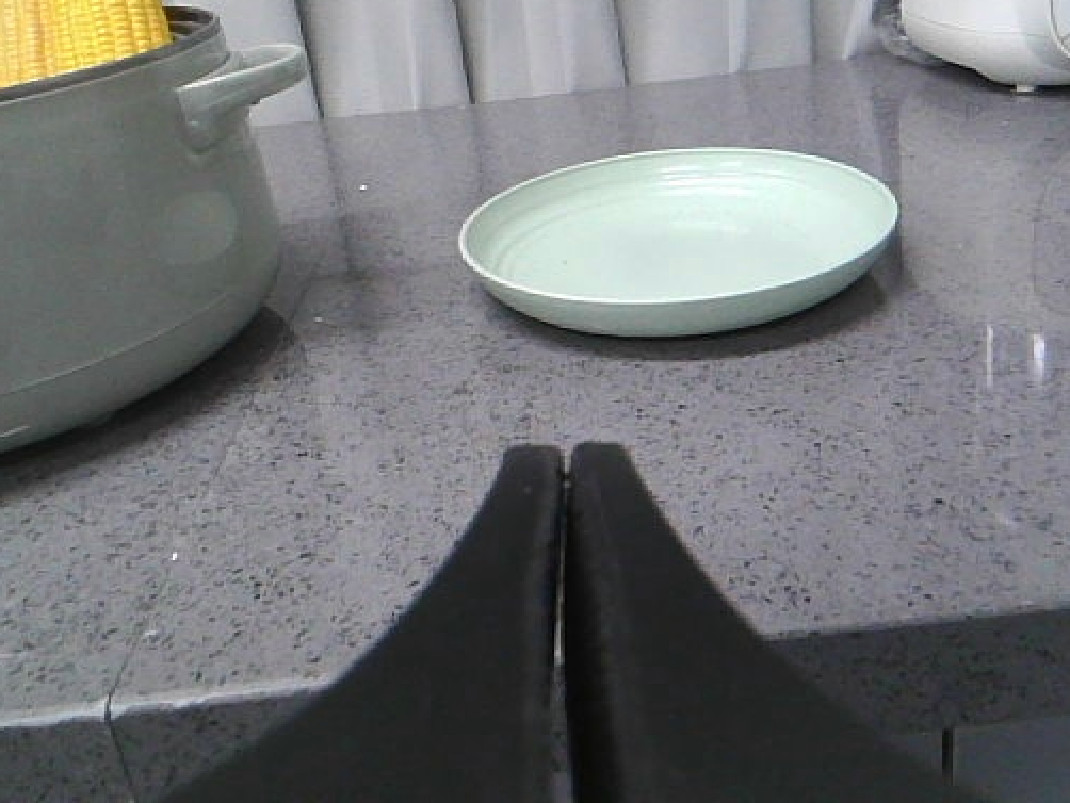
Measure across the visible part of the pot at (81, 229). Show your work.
Real span ≈ 12.1 cm
Endpoints: (27, 83), (142, 395)
Span in the image = sqrt((142 - 27)^2 + (395 - 83)^2) = 333 px
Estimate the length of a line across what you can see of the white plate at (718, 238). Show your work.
Real span ≈ 18.8 cm
Endpoints: (464, 260), (893, 224)
Span in the image = sqrt((893 - 464)^2 + (260 - 224)^2) = 431 px
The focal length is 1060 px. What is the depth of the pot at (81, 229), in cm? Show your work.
Distance from the camera = focal length * real span / span in the image = 1060 * 12.1 / 333 = 38.5 cm
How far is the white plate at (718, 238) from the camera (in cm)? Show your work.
Distance from the camera = focal length * real span / span in the image = 1060 * 18.8 / 431 = 46.2 cm
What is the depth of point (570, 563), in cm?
9.9
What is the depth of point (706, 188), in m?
0.55
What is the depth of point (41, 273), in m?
0.36
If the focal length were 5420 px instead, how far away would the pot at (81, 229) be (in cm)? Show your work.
Distance from the camera = focal length * real span / span in the image = 5420 * 12.1 / 333 = 196.9 cm
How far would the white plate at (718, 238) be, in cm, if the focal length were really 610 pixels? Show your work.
Distance from the camera = focal length * real span / span in the image = 610 * 18.8 / 431 = 26.6 cm
